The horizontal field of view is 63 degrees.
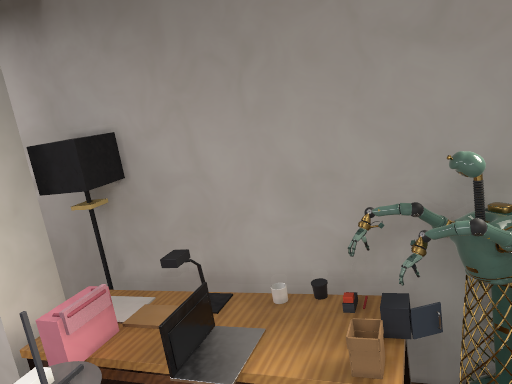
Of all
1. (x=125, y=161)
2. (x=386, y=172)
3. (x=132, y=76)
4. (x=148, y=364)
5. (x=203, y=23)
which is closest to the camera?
(x=148, y=364)

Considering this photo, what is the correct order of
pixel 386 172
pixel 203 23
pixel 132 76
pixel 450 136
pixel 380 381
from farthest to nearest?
pixel 132 76 → pixel 203 23 → pixel 386 172 → pixel 450 136 → pixel 380 381

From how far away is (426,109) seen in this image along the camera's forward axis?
2218 millimetres

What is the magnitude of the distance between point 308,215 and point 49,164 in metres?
1.730

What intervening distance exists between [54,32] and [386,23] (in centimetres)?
225.3

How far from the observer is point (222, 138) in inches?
105.55

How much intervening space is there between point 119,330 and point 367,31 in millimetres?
2131

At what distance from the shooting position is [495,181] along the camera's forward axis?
2189mm

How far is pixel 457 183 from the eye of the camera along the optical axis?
7.403 feet

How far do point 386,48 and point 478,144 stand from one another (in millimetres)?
699

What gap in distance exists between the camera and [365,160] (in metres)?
2.398

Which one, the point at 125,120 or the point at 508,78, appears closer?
the point at 508,78

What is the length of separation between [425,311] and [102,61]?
251.5 centimetres

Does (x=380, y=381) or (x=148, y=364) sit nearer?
(x=380, y=381)

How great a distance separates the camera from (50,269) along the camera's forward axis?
2667mm

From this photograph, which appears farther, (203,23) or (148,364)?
(203,23)

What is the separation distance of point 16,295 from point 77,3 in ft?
6.333

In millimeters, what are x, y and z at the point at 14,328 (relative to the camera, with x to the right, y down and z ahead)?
(-1404, 793, 2410)

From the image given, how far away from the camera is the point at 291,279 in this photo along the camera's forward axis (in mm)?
2763

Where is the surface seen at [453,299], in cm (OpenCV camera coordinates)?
(115.3, 62.8, 242.1)

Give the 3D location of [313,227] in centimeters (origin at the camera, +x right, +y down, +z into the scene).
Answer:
(36.3, 22.4, 261.5)

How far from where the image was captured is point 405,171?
2336 millimetres

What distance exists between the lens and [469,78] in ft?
6.931
